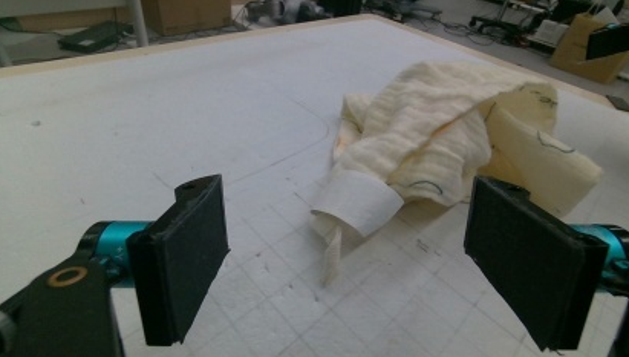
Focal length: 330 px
> Could you estimate how far point (x=20, y=32) is from the camera?
A) 1.90 meters
B) 3.72 meters
A
> Find the depth of point (x=100, y=108).
A) 0.27 meters
B) 0.06 meters
C) 0.12 meters
D) 0.03 meters
A
> How far away does point (x=501, y=40) sit from the point where this was shot?
A) 1.77 meters
B) 2.95 meters
C) 4.92 meters
B
